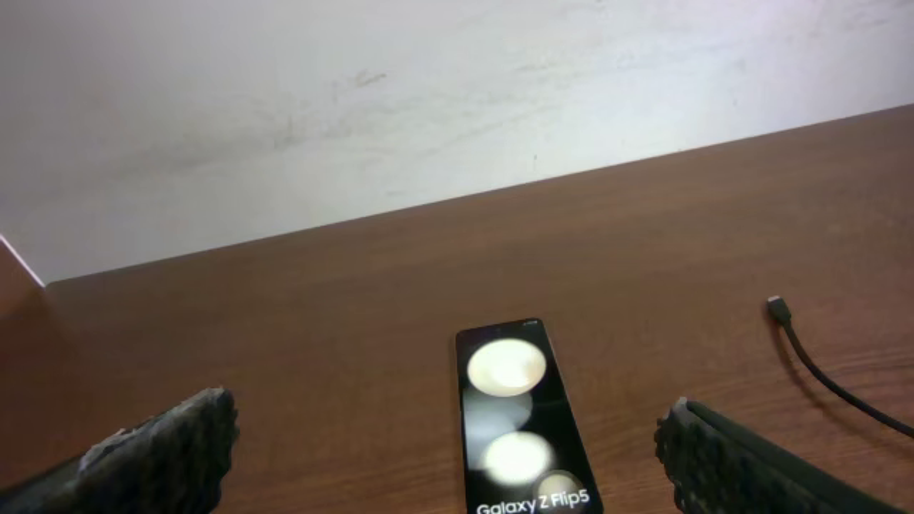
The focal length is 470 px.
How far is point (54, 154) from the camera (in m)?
0.558
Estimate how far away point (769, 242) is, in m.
0.412
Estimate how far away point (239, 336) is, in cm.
44.5
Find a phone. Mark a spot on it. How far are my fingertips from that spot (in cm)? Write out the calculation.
Where the fingertips would meet: at (453, 422), depth: about 9.5 cm
Phone: at (529, 476), depth: about 25.9 cm
Ahead = object depth - fingertip depth = 25.9 - 9.5 = 16.4 cm
Right of the fingertips: about 4.1 cm
Down from the fingertips: about 8.9 cm
Total distance = sqrt(ahead^2 + right^2 + down^2) = sqrt(16.4^2 + 4.1^2 + 8.9^2) = 19.1 cm
